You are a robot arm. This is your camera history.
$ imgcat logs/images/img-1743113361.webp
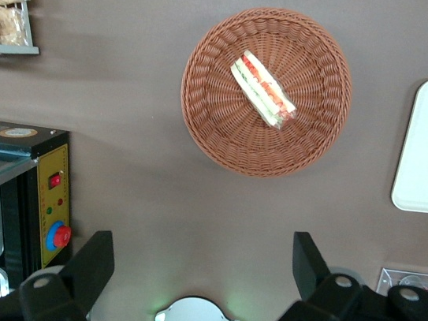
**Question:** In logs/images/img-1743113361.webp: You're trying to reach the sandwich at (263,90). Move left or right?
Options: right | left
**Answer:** right

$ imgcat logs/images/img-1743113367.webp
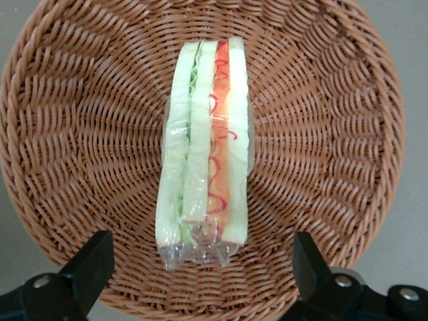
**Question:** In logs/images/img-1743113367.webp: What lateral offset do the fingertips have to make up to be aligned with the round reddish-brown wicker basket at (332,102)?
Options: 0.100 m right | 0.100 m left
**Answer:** 0.100 m right

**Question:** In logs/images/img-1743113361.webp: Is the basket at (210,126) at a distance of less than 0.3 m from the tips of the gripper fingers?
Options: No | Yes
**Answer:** No

